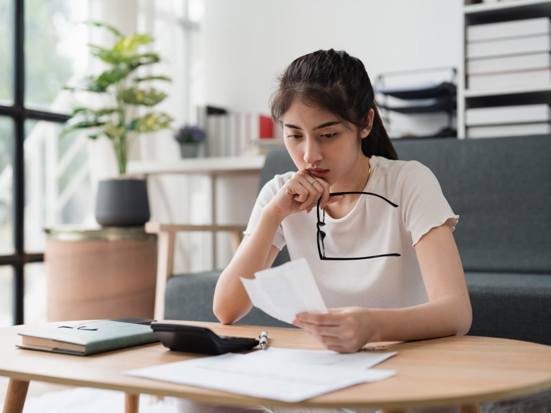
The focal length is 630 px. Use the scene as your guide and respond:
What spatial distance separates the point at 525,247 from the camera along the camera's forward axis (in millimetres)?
2194

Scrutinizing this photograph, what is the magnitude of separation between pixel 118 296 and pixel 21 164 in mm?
904

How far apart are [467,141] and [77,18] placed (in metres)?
2.11

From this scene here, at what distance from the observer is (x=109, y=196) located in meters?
2.72

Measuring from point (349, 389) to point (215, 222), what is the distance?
3034 mm

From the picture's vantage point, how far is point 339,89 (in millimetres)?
1224

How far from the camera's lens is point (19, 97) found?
2959mm

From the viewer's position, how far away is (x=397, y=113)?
3.08 meters

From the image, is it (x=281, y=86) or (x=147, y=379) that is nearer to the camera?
(x=147, y=379)

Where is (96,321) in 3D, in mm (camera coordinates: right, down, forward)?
(-314, 202, 1097)

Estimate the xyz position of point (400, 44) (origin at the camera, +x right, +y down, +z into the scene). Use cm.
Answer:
(63, -82, 315)

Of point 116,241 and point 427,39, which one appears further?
point 427,39

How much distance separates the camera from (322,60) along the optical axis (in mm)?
1263

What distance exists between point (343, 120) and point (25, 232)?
7.47ft

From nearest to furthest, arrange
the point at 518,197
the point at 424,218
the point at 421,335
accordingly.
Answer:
the point at 421,335
the point at 424,218
the point at 518,197

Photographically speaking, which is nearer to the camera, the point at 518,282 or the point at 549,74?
the point at 518,282

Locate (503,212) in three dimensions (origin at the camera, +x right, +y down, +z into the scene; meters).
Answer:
(0.81, 0.02, 2.24)

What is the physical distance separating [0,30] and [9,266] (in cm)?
112

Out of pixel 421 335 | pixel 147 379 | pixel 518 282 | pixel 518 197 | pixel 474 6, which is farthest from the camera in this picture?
pixel 474 6

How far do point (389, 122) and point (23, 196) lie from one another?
71.4 inches

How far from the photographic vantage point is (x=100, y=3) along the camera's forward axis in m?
3.19

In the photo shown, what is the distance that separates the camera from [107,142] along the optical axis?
3131 millimetres

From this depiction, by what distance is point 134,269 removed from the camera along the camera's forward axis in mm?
2647
